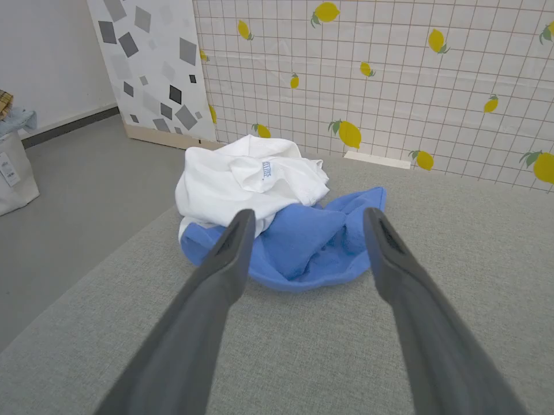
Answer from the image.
What's the range from the camera to the spot at column 212, row 106? Roughly is fine.
Answer:
about 114 cm
The spot at column 62, row 207 closer than 300 cm to the lens? Return a boolean.
Answer:
true
I need the actual distance from the spot at column 62, row 207 to the spot at column 212, row 106, not the on-screen one. Roughly is fine.
Answer:
about 67 cm
how far away is the spot at column 490, row 132 from the spot at column 267, row 168
Roughly is fine.
Answer:
about 81 cm
Distance between the spot at column 137, row 95 and the spot at column 423, row 283 please
Roughly is fine.
Answer:
about 147 cm
Estimate depth: the spot at column 267, row 168. Roughly is fine.
Answer:
about 29 cm
Identify whichever of the spot at column 423, row 283 and the spot at column 418, row 82 lies farther from the camera.
Answer:
the spot at column 418, row 82
I'd like the distance from the camera to the spot at column 137, row 95. Roughly is fine.
Answer:
about 128 cm
